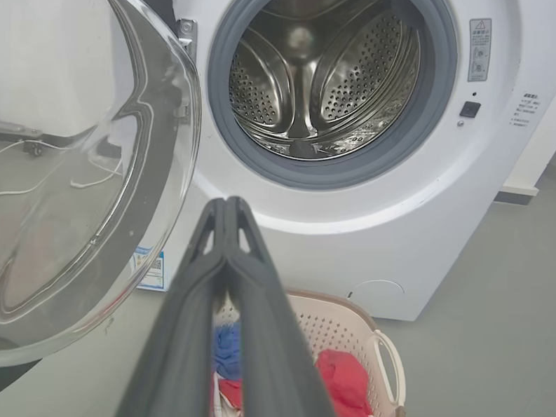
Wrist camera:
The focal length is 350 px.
Who's closer to the camera, the point at 323,87 or the point at 202,194?
point at 202,194

Which is farther out, the point at 307,252 or the point at 538,242?
point at 538,242

What's the camera depth reading for the point at 320,78? Use centimeters. Just the number.
85.0

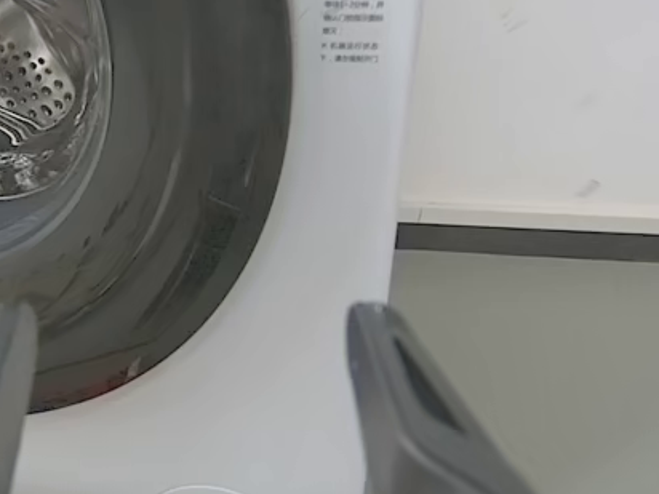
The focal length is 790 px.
Who's closer to the camera, the point at 194,88 or the point at 608,285?
point at 194,88

Which is farther out, the point at 203,243 or the point at 547,477?
point at 547,477

What's the camera depth reading for the point at 522,362? Use centimeters. Just the number.
96.0

